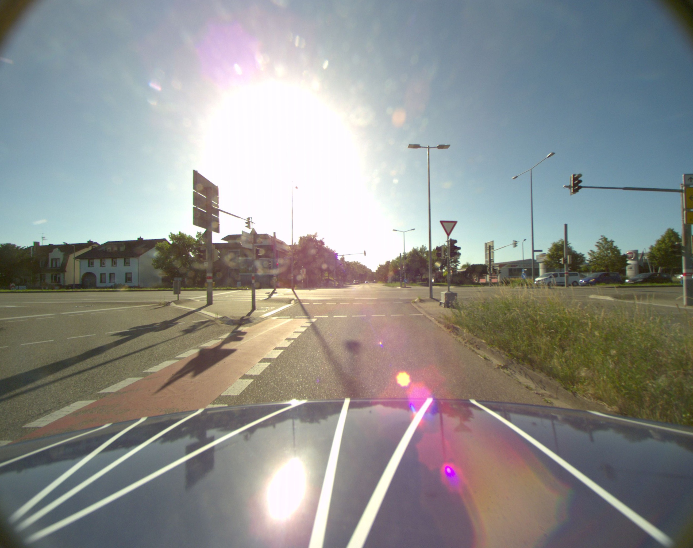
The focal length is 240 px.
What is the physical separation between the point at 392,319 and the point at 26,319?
14949mm

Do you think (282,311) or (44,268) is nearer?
(282,311)

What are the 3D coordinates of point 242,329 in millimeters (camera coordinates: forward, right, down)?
(7753, -3362, 1667)

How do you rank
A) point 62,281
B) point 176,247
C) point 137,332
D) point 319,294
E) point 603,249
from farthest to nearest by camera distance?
1. point 62,281
2. point 603,249
3. point 176,247
4. point 319,294
5. point 137,332

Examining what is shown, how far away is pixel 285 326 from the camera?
796 centimetres

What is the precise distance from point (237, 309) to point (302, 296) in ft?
22.1

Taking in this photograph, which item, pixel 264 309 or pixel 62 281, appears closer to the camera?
pixel 264 309

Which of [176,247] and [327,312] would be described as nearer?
[327,312]

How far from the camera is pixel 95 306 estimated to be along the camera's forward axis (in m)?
13.8

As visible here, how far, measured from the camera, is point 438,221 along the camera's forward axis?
430 inches

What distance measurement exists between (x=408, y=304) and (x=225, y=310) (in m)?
9.27

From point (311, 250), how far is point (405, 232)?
2525 cm

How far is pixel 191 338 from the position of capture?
663cm

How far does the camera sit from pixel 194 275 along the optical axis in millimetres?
44635

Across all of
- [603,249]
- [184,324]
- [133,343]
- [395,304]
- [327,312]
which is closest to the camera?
[133,343]

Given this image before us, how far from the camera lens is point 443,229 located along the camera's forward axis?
36.0ft

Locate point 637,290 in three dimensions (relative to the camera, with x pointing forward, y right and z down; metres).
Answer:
(20.65, 24.61, 1.16)

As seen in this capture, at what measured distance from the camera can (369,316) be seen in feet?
31.9

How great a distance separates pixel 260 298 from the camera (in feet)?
56.2

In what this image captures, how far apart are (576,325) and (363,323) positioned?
5.30 m

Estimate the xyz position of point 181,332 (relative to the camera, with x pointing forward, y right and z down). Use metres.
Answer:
(7.42, -5.07, 1.69)

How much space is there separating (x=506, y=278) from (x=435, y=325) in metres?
52.4

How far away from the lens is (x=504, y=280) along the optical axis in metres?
49.0
